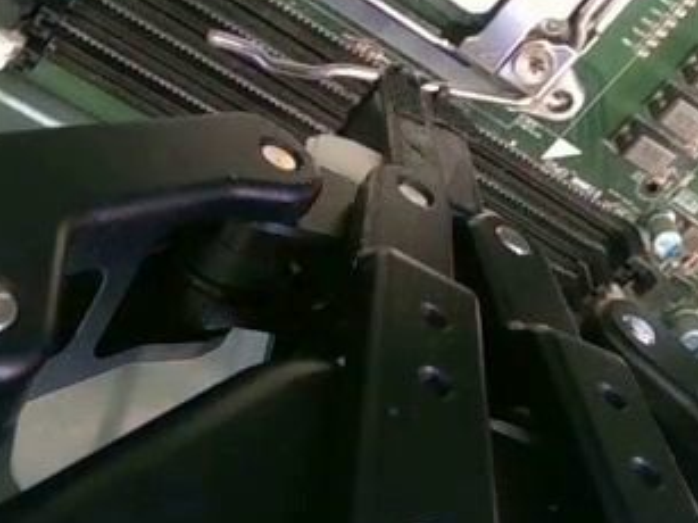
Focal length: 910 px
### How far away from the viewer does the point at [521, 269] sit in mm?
~120 millimetres.

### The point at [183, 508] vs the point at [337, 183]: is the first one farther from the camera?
Nope.

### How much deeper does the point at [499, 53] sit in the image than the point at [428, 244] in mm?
~69 millimetres.

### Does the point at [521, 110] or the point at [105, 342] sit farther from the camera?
The point at [521, 110].

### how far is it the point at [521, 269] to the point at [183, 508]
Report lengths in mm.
~65 millimetres.

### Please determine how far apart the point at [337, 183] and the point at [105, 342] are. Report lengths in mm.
~38 millimetres.

